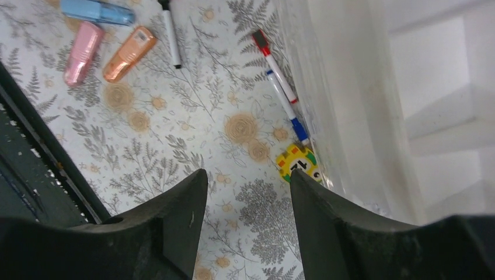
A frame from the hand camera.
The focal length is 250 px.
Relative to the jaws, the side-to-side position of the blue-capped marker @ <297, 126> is 6.7 cm right.
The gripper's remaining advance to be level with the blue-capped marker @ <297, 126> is 15.8 cm.
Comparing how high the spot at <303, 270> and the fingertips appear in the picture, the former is lower.
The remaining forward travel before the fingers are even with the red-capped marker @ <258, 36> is 22.6 cm.
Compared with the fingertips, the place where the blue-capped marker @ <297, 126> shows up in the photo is higher.
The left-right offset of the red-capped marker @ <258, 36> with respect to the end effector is 1.2 cm right.
